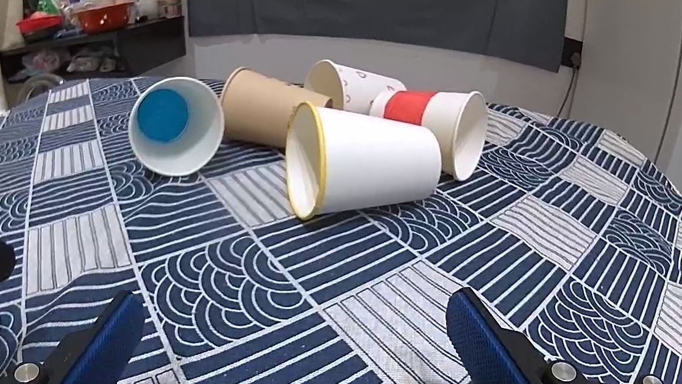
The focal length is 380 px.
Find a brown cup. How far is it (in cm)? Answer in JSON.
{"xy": [259, 105], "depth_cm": 30.7}
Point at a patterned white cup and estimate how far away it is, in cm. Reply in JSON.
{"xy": [350, 88], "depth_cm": 32.0}
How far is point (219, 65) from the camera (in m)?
1.15
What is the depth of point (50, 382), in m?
0.06
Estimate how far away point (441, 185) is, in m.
0.29
